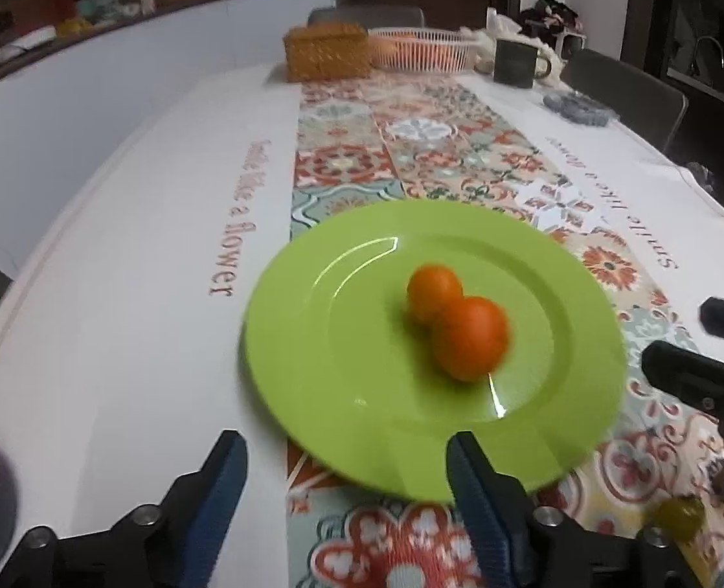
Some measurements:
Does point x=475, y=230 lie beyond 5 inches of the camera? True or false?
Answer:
True
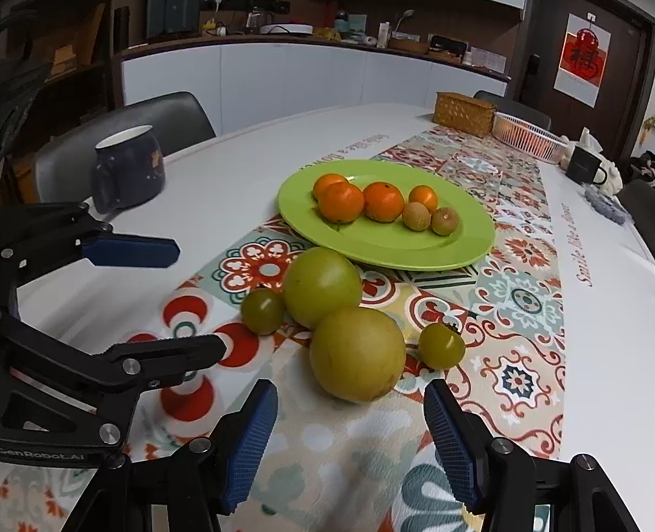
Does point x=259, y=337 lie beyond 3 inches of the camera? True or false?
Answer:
True
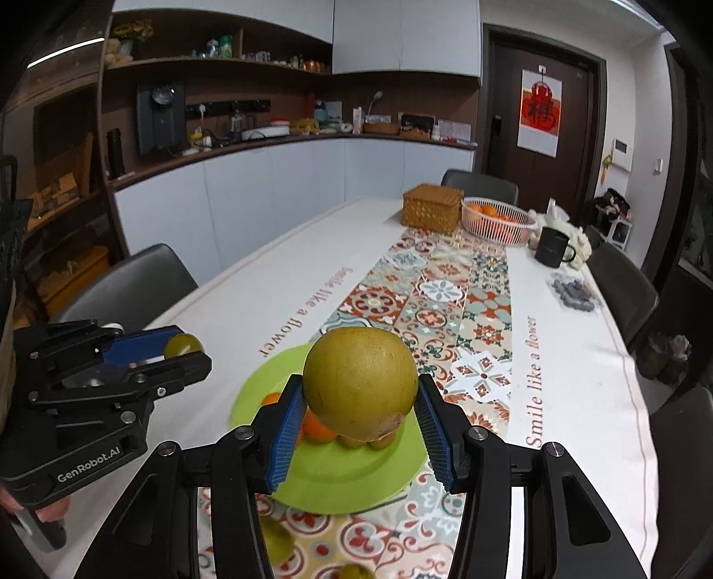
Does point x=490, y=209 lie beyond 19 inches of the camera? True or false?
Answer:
True
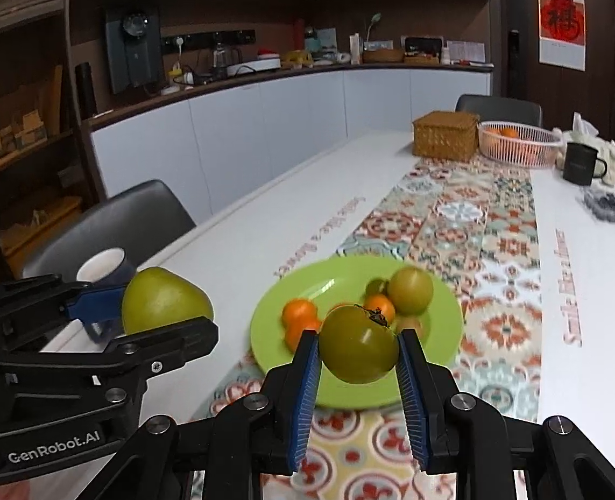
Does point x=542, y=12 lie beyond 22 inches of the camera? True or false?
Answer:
True
